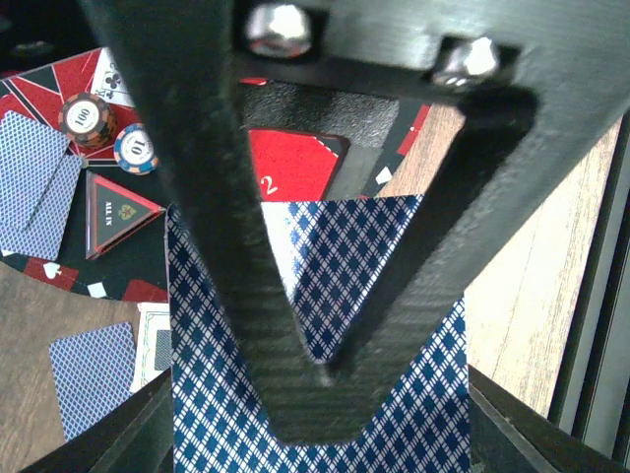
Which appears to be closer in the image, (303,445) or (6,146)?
(303,445)

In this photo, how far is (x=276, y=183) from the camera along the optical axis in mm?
300

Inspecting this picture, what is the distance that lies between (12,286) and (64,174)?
0.321ft

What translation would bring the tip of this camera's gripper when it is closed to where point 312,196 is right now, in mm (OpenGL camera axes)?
(-6, 68, -202)

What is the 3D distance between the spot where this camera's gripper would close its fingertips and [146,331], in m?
0.22

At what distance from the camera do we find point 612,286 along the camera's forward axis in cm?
28.1

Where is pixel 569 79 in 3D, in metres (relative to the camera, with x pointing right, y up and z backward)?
(0.029, 0.018, -0.043)

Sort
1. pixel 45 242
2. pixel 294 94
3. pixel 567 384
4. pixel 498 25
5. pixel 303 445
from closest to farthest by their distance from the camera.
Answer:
pixel 498 25
pixel 303 445
pixel 294 94
pixel 567 384
pixel 45 242

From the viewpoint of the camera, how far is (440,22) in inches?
1.69

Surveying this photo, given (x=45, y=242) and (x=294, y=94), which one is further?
(x=45, y=242)

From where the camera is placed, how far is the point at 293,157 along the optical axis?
30.1 centimetres

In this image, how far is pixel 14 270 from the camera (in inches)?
12.06

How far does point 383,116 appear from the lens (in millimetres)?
126

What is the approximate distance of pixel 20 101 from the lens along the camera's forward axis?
0.32 m

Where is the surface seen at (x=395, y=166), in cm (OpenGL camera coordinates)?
(5.9, 5.7, -29.6)

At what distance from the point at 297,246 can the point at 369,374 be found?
0.093ft

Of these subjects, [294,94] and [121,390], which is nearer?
[294,94]

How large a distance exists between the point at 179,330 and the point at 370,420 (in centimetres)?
4.0

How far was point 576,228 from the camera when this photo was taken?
28.7cm

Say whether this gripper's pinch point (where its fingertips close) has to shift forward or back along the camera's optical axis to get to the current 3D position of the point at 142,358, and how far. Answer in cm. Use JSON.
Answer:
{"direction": "forward", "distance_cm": 17.9}

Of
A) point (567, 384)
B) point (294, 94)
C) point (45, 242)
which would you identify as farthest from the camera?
point (45, 242)

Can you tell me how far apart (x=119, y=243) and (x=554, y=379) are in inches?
13.50

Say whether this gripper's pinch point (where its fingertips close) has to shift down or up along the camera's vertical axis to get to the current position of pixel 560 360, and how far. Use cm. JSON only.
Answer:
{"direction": "down", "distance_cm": 5.3}

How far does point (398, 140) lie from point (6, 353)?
1.141 ft

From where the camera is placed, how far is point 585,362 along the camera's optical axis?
276 mm

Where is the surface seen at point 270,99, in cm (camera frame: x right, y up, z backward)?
(-1.5, 4.3, -11.9)

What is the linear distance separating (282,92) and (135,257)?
0.761 ft
